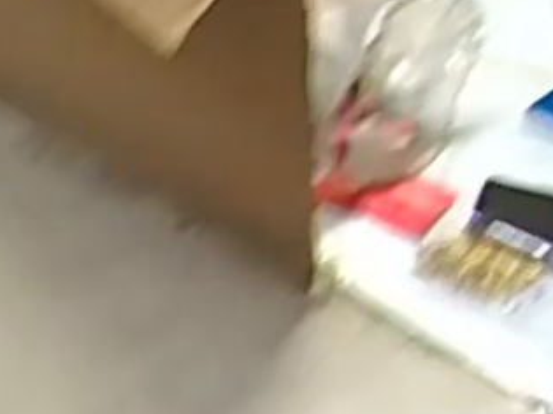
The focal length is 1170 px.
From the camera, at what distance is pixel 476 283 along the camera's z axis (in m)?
0.746

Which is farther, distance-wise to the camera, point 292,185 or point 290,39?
point 292,185

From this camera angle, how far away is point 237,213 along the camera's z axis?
0.753m

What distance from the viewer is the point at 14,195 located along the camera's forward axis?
0.792 m

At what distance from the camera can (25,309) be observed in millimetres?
695

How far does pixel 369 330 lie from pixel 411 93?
0.791 ft

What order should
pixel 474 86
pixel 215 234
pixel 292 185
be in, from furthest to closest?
pixel 474 86, pixel 215 234, pixel 292 185

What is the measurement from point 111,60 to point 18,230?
5.72 inches

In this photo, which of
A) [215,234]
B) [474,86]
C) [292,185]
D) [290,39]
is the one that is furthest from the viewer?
[474,86]

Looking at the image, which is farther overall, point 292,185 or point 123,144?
point 123,144

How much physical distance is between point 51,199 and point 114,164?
6.1 centimetres

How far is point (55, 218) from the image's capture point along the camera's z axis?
0.772 metres

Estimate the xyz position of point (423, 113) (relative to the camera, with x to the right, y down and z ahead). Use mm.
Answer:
(115, -74, 918)

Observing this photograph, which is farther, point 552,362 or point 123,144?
point 123,144

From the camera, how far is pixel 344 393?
2.165ft

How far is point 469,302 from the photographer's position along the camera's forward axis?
74.0 cm

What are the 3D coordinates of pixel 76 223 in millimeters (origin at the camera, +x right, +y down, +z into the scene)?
(-131, 11, 768)

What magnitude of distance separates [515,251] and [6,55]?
416mm

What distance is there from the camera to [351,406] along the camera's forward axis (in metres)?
0.652

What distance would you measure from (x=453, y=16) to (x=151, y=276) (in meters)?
0.331

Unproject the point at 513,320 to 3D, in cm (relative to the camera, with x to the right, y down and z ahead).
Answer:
(14.6, 7.0, 72.9)

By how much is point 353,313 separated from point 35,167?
0.260m

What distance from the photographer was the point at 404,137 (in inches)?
33.45
